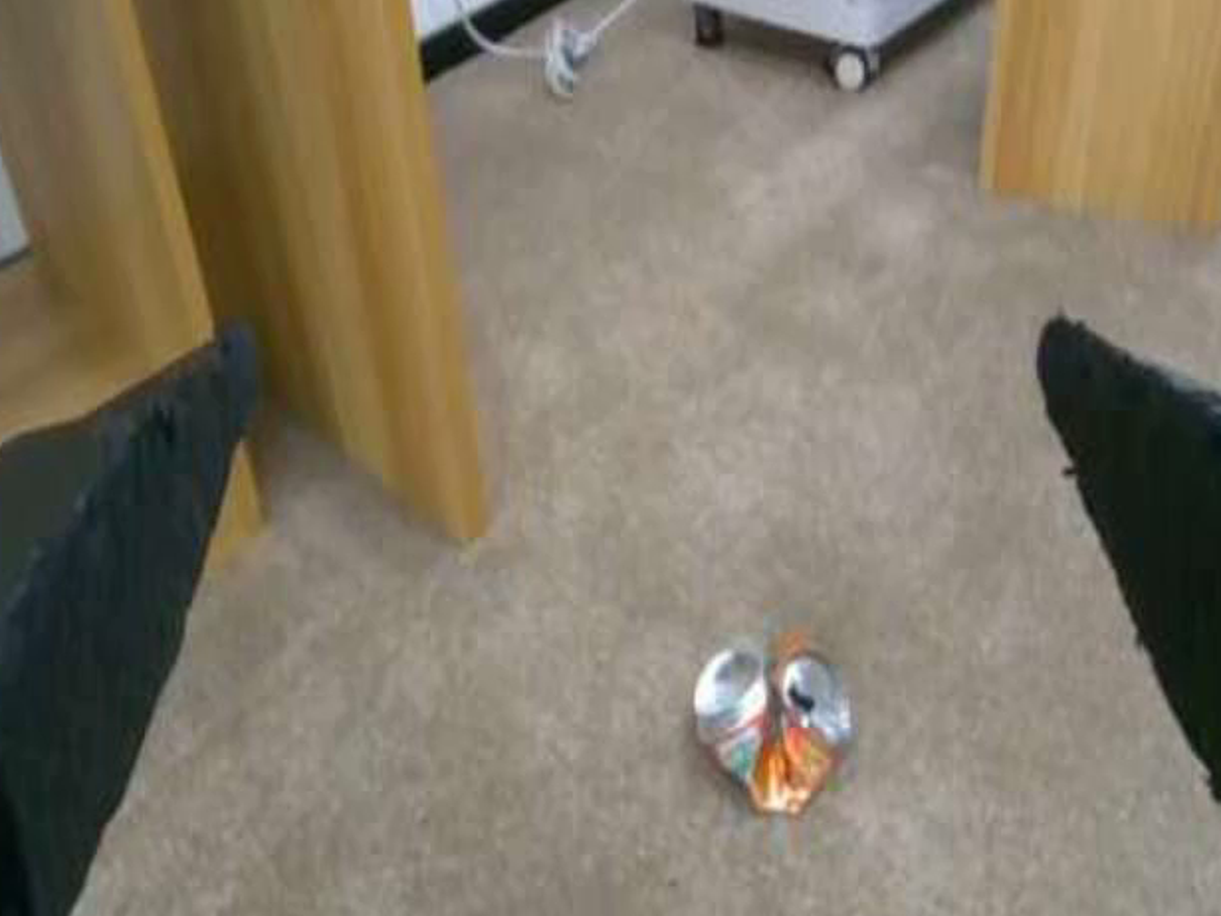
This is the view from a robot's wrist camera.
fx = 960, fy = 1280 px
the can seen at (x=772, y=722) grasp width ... 9.0 cm.
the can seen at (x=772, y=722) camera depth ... 56.8 cm.
